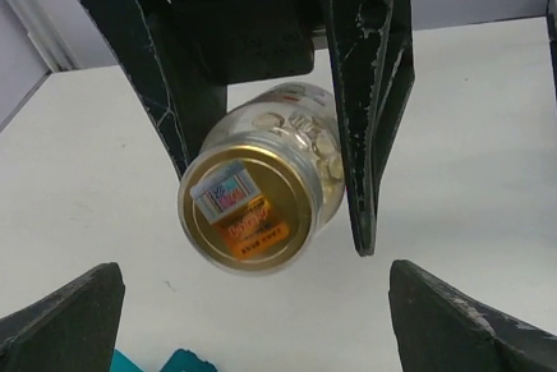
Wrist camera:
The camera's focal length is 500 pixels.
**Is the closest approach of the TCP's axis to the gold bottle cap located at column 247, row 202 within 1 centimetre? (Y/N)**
N

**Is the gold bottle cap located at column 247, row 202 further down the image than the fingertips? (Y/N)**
N

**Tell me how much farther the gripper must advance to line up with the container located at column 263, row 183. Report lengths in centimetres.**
approx. 0.9 centimetres

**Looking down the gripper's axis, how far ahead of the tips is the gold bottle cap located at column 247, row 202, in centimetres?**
approx. 0.7 centimetres

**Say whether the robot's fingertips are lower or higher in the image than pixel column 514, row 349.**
higher

